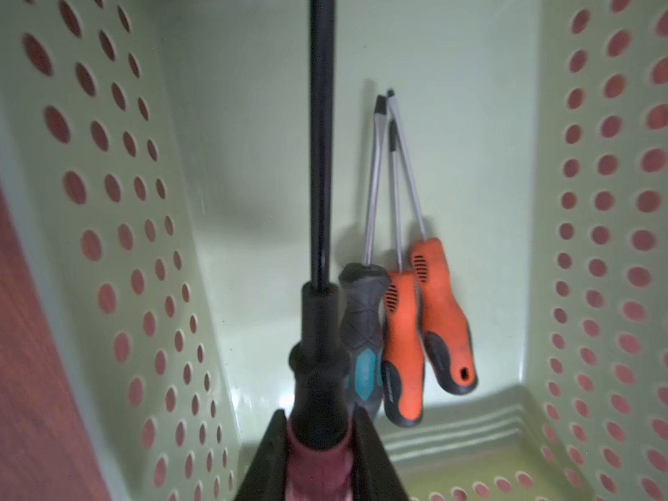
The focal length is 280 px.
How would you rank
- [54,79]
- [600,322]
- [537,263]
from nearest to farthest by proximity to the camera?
[54,79]
[600,322]
[537,263]

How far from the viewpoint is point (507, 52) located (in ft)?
0.502

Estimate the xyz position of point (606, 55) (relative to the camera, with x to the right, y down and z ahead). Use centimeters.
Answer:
(11.6, -7.8, 12.6)

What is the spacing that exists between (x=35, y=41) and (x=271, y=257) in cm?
11.0

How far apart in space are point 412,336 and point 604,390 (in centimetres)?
9.4

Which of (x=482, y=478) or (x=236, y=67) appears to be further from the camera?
(x=482, y=478)

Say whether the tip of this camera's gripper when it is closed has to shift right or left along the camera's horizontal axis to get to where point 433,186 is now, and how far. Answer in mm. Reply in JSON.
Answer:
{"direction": "right", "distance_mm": 59}

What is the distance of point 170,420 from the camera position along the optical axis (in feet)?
0.360

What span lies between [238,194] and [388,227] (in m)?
0.084

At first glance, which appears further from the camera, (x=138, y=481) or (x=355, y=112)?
(x=355, y=112)

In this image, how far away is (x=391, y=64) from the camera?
14.6 cm

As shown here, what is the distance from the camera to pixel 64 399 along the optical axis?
0.156 meters

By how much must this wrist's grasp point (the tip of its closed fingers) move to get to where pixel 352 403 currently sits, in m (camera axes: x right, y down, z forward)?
(0.013, 0.023, 0.052)

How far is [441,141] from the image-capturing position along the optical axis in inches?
6.18

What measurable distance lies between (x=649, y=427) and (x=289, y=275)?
0.176m

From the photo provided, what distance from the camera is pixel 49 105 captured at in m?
0.072

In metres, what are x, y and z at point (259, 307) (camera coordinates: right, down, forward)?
(-0.043, 0.031, 0.160)

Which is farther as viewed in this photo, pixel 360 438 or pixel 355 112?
pixel 355 112

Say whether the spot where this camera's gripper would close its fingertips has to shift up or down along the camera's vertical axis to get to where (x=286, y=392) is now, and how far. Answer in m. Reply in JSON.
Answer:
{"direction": "down", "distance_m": 0.031}

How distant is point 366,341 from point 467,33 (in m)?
0.158

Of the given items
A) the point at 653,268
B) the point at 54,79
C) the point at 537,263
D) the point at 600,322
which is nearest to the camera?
the point at 54,79

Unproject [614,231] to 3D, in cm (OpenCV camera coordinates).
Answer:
(12.6, -0.8, 13.2)

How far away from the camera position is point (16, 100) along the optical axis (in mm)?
64

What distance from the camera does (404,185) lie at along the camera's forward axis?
0.521 ft

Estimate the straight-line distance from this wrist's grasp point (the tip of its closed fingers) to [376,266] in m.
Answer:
0.075

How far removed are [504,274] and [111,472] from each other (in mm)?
203

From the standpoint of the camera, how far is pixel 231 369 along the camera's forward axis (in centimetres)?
16.4
